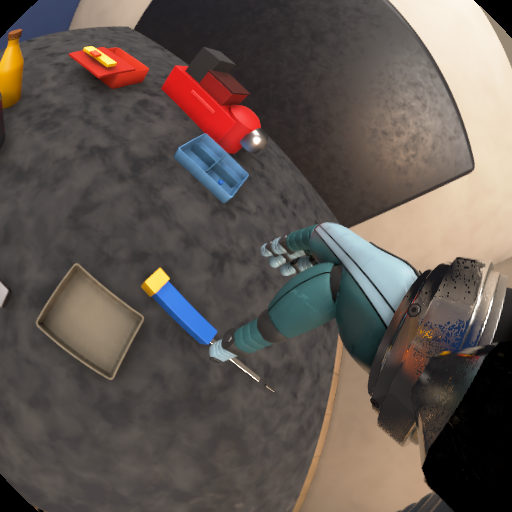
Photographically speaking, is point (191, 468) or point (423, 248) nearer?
point (191, 468)

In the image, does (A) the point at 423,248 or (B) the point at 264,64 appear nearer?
(B) the point at 264,64

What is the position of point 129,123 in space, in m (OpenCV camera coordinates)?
(-0.276, -0.289, 0.314)

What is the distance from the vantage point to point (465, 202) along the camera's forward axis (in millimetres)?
933

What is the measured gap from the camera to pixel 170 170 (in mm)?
362

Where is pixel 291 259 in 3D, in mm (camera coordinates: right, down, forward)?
(32, 3, 182)

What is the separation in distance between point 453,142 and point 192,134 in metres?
1.22

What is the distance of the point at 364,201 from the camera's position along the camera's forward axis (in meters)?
1.03

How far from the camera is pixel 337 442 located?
131.3 centimetres

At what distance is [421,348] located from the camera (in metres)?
0.03

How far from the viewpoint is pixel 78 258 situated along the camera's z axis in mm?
204

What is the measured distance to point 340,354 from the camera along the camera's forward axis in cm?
207.5

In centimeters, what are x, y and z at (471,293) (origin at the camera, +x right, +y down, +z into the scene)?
(4.8, 0.8, 2.6)

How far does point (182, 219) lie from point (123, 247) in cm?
12.4

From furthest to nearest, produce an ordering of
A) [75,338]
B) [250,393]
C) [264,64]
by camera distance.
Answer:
[264,64], [250,393], [75,338]

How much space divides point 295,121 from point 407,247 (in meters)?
1.44

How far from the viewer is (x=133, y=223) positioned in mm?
281

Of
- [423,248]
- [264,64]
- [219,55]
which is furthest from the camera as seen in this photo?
[423,248]

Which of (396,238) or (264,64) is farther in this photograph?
(396,238)

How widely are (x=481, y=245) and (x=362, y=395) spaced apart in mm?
1935

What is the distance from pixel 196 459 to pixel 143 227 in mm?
397

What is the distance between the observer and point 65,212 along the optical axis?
0.20m

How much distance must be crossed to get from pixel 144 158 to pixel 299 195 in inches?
21.96
